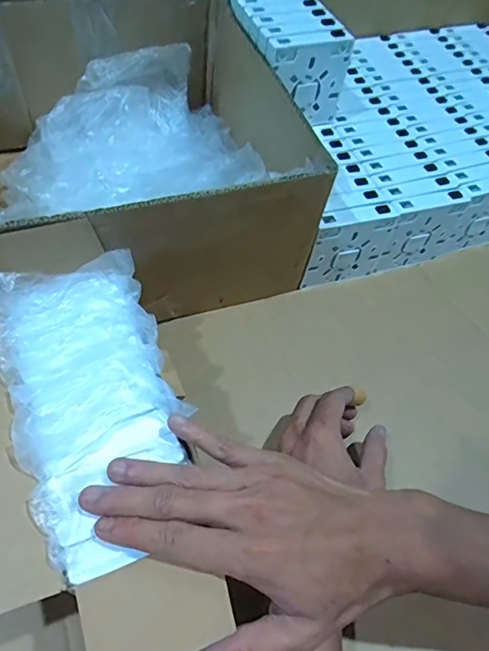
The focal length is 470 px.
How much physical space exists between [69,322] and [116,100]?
1.118 ft

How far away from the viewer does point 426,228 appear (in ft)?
1.646

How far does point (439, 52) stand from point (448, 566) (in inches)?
26.18

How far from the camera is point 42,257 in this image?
455 mm

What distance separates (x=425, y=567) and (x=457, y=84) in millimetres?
596

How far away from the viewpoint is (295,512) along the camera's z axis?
25.3 cm

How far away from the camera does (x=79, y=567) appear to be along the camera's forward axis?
9.81 inches

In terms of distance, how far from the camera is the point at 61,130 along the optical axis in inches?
21.76

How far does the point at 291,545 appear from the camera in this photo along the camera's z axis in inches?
9.53

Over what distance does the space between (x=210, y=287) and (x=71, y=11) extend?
1.092 ft

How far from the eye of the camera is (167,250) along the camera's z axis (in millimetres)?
438

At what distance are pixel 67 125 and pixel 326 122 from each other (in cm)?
29.9

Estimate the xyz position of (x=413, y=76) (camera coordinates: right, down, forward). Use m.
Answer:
(0.213, -0.316, 0.625)

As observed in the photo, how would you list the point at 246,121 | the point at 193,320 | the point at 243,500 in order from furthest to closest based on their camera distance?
the point at 246,121
the point at 193,320
the point at 243,500

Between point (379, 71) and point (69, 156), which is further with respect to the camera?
point (379, 71)

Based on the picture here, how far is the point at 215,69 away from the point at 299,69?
157 mm

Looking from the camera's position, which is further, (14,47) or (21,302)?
(14,47)

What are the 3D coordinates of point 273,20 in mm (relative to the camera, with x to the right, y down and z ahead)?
(27, -300, 480)

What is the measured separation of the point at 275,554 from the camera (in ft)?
0.776

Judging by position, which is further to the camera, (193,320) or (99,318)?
(193,320)

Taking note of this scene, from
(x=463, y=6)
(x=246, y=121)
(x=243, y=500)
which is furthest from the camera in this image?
(x=463, y=6)

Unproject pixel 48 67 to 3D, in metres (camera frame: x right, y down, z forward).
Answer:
(-0.220, -0.288, 0.529)

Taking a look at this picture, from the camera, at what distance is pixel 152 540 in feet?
0.806
